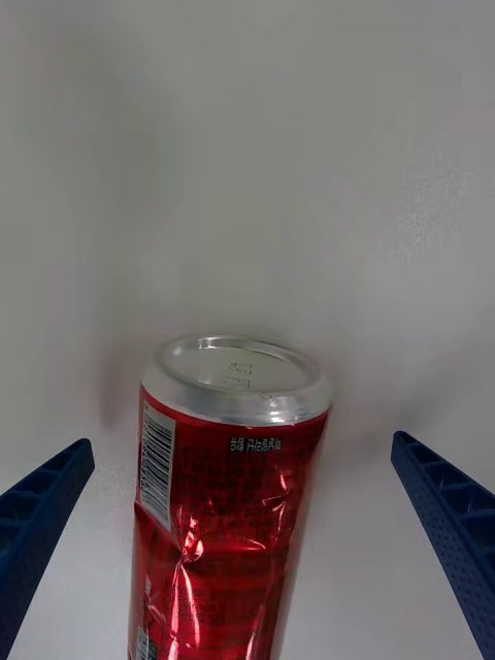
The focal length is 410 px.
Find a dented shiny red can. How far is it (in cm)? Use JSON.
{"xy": [221, 505], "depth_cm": 9.5}
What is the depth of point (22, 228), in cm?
13.0
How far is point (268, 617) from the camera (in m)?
0.110
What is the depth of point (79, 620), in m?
0.170
